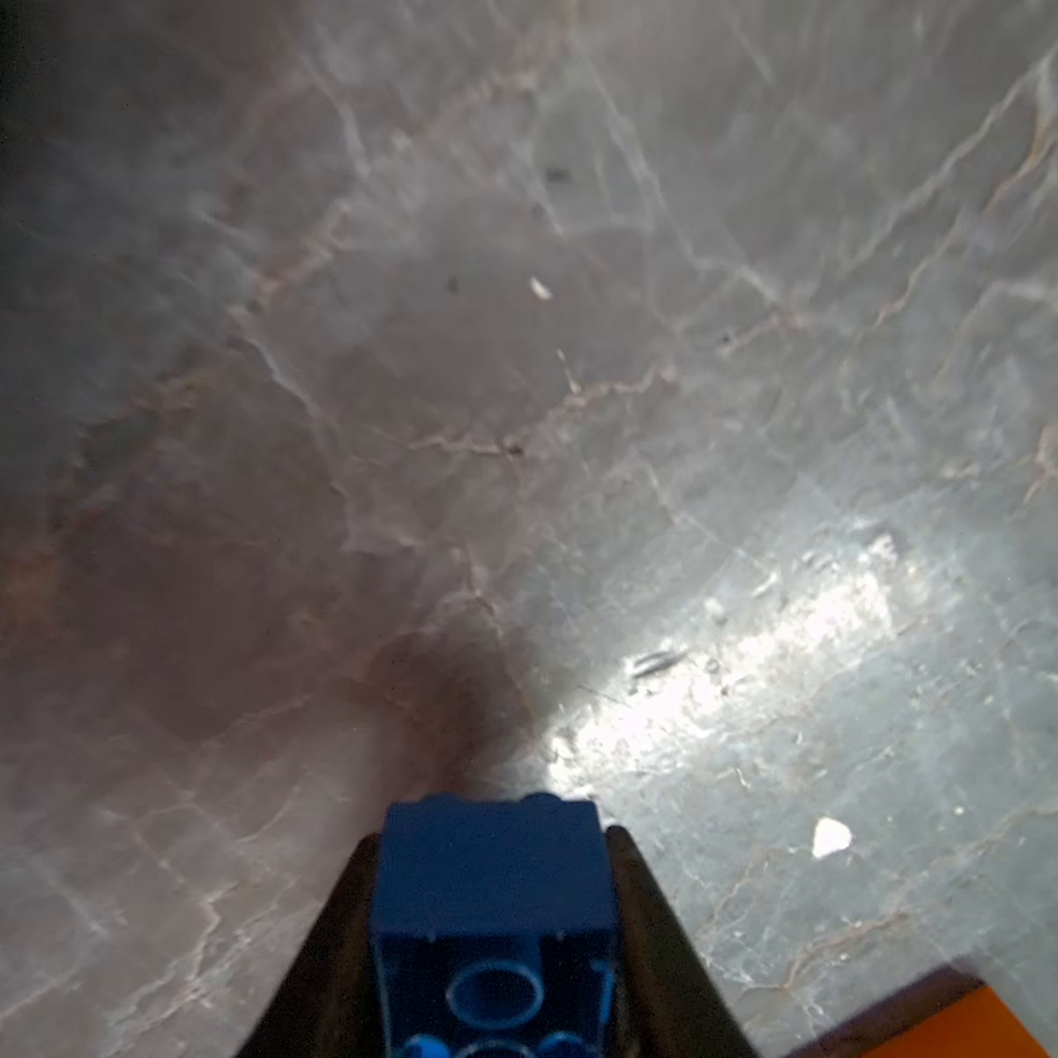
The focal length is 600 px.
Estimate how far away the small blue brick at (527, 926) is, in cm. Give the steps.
Real size ≈ 3.0 cm
Opposite edges: (369, 926), (618, 926)
Size in pixels = 618 − 369 = 249 px
Depth = focal length × real size ÷ size in pixels = 600 × 3.0 ÷ 249 = 7.2 cm
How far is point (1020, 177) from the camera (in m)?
0.10
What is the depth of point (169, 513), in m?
0.11
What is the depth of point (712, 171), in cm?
10.1
